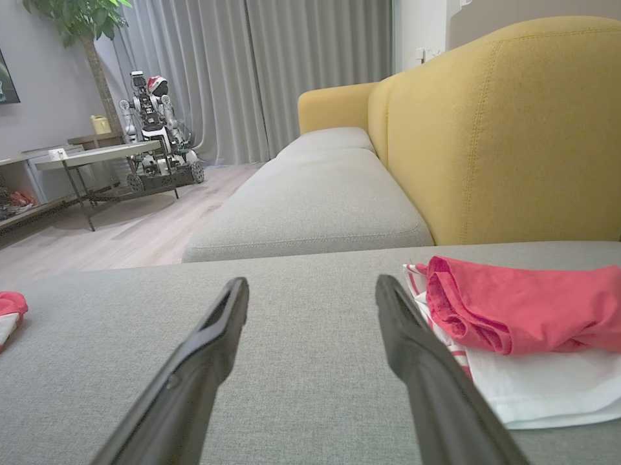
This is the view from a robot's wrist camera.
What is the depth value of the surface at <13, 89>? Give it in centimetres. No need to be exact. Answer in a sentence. The camera is separated from the surface at <13, 89> by 223 centimetres.
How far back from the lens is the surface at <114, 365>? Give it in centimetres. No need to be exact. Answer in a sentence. The surface at <114, 365> appears at a camera distance of 31 centimetres.
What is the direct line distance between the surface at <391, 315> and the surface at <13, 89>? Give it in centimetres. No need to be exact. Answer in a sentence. A straight line from the surface at <391, 315> to the surface at <13, 89> would be 323 centimetres long.
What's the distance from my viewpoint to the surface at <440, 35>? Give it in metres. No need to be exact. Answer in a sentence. The surface at <440, 35> has a depth from the camera of 1.67 metres.
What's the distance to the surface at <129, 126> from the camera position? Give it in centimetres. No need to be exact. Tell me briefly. The surface at <129, 126> is at a depth of 268 centimetres.
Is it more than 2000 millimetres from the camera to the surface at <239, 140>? Yes
